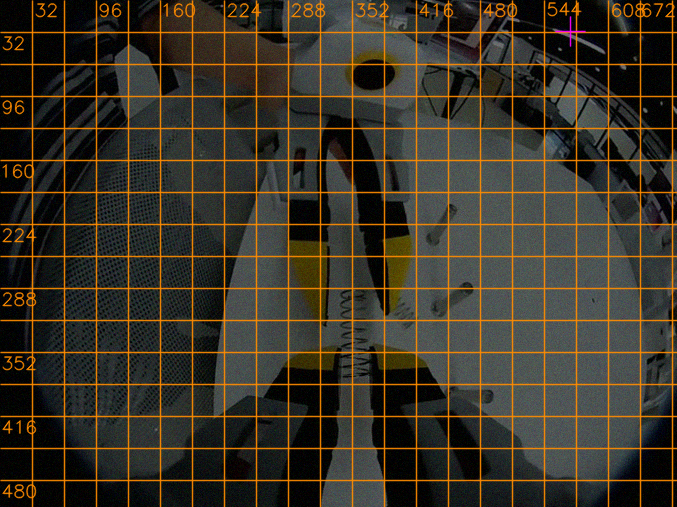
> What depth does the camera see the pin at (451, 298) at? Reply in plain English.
It's roughly 17.2 cm from the lens.
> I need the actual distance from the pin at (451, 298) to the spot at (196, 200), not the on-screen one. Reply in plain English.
It's about 26.4 cm.
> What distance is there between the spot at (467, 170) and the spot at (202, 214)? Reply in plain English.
Somewhere around 40.8 cm.
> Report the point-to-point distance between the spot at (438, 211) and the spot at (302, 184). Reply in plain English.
Just about 21.6 cm.
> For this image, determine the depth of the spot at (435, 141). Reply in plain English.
Roughly 38.3 cm.
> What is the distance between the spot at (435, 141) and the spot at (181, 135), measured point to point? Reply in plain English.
About 42.1 cm, straight-line.
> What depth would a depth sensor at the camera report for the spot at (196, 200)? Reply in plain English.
19.3 cm or so.
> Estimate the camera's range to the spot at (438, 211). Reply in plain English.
The camera is 27.8 cm from the spot at (438, 211).
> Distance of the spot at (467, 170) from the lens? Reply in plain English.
Roughly 34.1 cm.
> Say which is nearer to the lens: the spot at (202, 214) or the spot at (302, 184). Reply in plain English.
I'd say the spot at (302, 184).
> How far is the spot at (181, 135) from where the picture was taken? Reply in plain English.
I'd estimate 16.0 cm.
